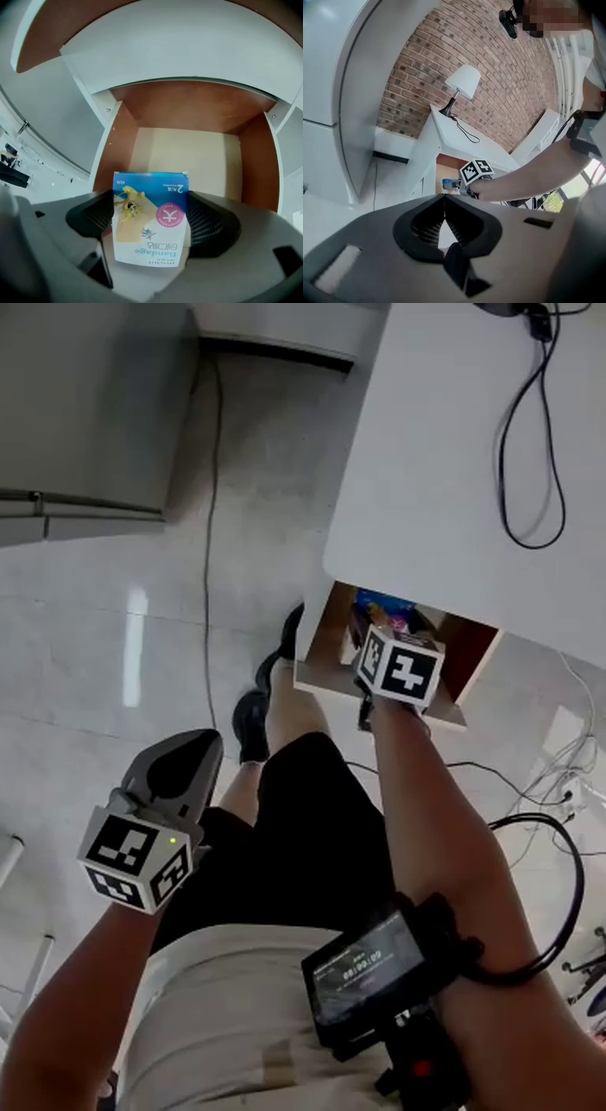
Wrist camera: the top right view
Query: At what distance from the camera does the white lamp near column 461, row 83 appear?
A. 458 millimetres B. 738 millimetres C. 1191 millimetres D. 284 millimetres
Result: A
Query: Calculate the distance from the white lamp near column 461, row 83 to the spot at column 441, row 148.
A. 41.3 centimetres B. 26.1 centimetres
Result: A
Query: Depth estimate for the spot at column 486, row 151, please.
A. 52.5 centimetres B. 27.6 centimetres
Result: A
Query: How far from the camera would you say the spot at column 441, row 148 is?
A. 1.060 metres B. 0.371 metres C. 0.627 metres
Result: B
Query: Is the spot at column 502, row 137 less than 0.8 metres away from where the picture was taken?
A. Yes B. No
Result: B
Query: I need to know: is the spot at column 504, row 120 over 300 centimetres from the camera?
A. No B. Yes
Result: A
